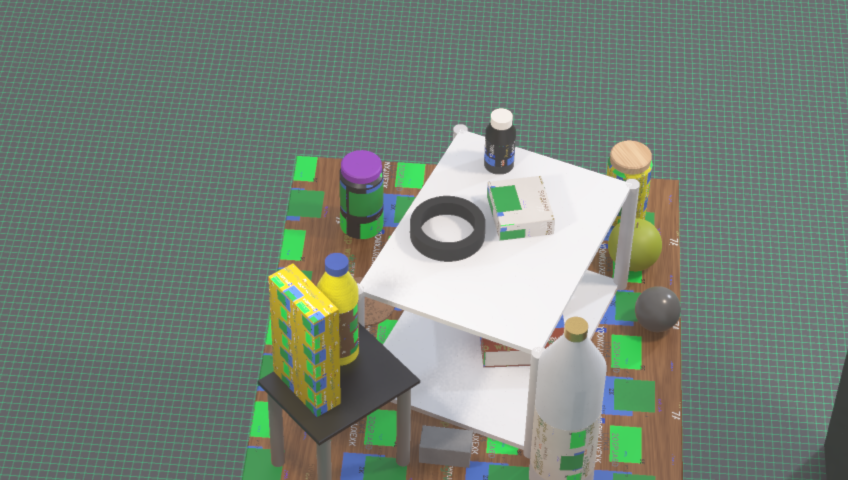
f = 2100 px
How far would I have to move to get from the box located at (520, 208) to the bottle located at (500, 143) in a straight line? Roughly 11 centimetres.
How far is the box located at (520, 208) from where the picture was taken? Roughly 289 centimetres.
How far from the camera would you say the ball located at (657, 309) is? Roughly 301 centimetres.
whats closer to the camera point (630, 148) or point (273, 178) Point (630, 148).
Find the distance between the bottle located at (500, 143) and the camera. Roughly 293 centimetres.
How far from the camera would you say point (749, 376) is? Roughly 384 centimetres.
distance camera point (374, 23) Roughly 452 centimetres.
